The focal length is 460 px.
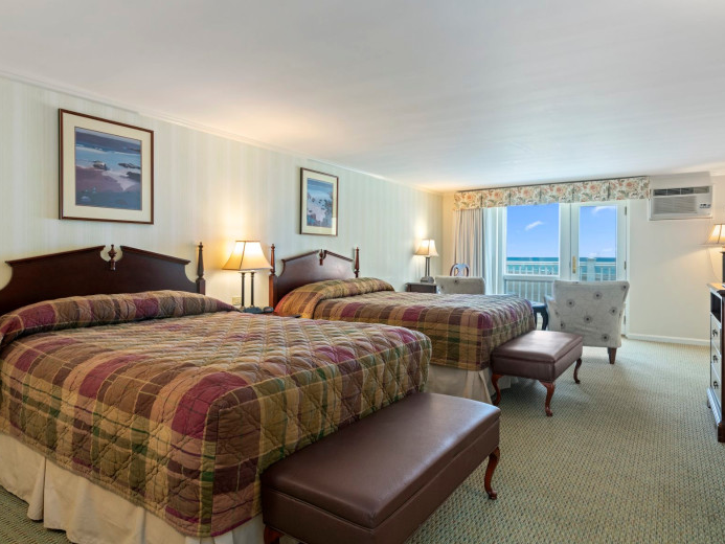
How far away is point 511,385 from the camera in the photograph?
4073mm

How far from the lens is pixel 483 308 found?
3778 mm

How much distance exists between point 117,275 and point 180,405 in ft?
7.05

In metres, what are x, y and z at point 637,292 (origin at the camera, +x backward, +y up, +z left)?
(-6.24, -0.27, -3.65)

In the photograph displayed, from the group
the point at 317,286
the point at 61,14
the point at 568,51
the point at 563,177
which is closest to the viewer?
the point at 61,14

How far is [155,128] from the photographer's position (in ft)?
11.6

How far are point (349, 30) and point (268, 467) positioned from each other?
195cm

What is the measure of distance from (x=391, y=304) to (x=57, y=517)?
108 inches

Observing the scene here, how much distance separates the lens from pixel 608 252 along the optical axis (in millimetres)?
6604

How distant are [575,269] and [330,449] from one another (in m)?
6.15

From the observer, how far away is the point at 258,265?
3974 mm

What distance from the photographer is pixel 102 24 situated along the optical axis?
2170 mm

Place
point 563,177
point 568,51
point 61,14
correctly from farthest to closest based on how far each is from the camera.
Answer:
point 563,177 > point 568,51 > point 61,14

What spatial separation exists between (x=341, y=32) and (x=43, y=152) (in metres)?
2.06

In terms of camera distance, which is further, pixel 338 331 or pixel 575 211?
pixel 575 211

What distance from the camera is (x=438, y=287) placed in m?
5.97

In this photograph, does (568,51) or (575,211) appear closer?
(568,51)

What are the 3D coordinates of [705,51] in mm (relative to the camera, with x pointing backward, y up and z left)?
(-2473, 1155, -1799)

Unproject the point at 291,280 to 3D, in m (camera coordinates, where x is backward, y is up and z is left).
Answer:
(-4.73, -0.09, 0.73)

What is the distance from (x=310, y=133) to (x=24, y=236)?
7.46 feet

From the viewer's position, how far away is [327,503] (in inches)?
52.8

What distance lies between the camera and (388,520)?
4.36ft

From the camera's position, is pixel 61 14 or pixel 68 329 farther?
pixel 68 329
